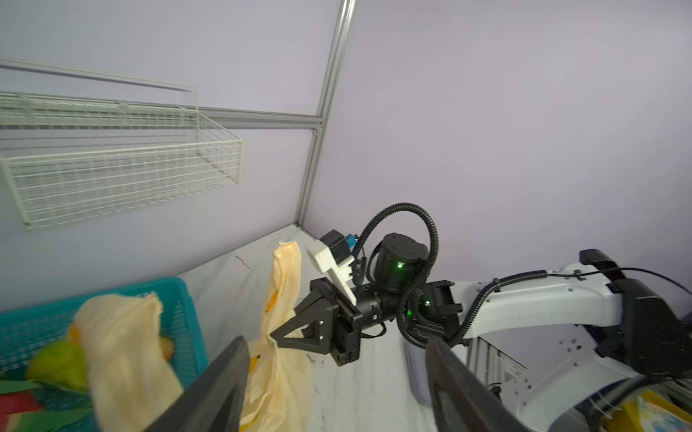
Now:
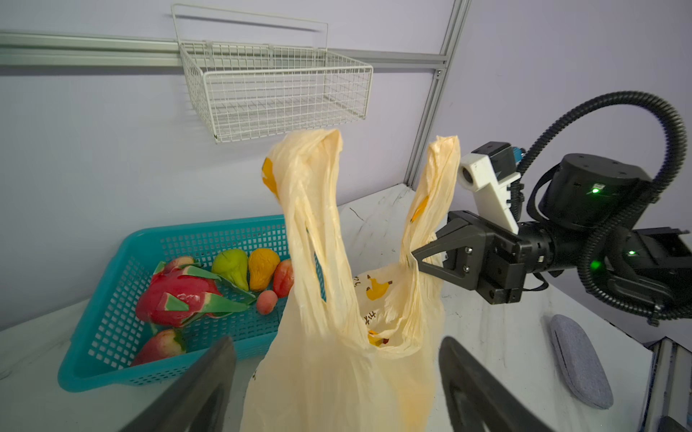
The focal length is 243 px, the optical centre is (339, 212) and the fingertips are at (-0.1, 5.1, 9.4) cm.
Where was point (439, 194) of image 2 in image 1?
[288, 287]
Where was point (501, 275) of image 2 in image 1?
[344, 341]
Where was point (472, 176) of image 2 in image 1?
[317, 264]
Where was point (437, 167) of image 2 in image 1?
[281, 269]
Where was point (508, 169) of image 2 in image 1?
[345, 254]
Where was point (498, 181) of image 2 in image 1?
[337, 266]
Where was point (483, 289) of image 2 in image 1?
[334, 353]
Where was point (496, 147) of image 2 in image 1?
[335, 238]
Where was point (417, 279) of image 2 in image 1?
[277, 358]
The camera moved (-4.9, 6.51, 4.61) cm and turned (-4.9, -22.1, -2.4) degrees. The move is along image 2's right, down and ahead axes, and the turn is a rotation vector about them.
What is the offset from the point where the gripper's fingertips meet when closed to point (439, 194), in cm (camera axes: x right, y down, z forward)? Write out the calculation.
Match in image 1: (288, 287)
Lens distortion: small, but non-square pixels can throw off triangulation
Estimated depth ≈ 22.3 cm
Right of the camera = (x - centre x) × depth / focal length = (439 - 339) × 22.3 / 243 = 9.2 cm
Down from the camera = (y - centre y) × depth / focal length = (194 - 212) × 22.3 / 243 = -1.7 cm
Offset = (right, down, depth) - fingertips = (9.2, -1.7, 22.3) - (-0.1, 5.1, 9.4) = (9.3, -6.8, 12.9) cm
Is that point where the fingertips would close? no
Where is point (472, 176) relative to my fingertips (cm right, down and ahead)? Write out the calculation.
Match in image 1: (317, 264)
Lens distortion: small, but non-square pixels can throw off triangulation
Estimated depth ≈ 24.2 cm
Right of the camera ≈ 13.3 cm
Down from the camera ≈ -3.4 cm
Offset = (right, down, depth) - fingertips = (13.3, -3.4, 24.2) - (-0.1, 5.1, 9.4) = (13.4, -8.5, 14.8) cm
Is that point where the fingertips would close? no
